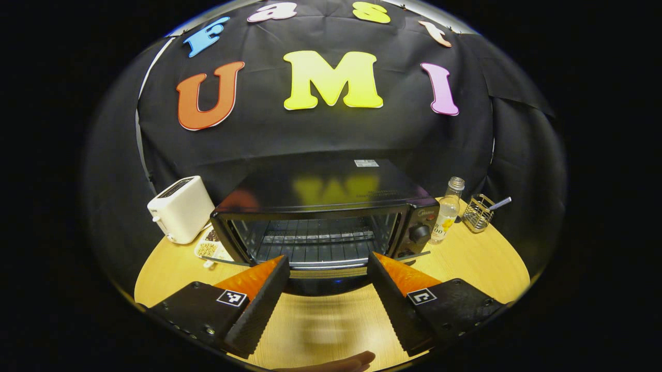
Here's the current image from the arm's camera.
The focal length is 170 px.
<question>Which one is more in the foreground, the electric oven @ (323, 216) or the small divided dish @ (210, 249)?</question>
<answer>the electric oven</answer>
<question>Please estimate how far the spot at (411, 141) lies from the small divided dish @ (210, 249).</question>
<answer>~712 mm</answer>
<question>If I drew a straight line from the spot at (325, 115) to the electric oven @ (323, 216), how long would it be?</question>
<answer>~395 mm</answer>
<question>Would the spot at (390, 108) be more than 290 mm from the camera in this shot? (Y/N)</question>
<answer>Y</answer>
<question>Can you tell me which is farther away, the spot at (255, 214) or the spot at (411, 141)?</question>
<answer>the spot at (411, 141)</answer>
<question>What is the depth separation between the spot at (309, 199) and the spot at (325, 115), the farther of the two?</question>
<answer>~251 mm</answer>
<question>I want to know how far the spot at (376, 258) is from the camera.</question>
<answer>~132 mm</answer>
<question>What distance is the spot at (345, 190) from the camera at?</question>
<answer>~222 mm</answer>
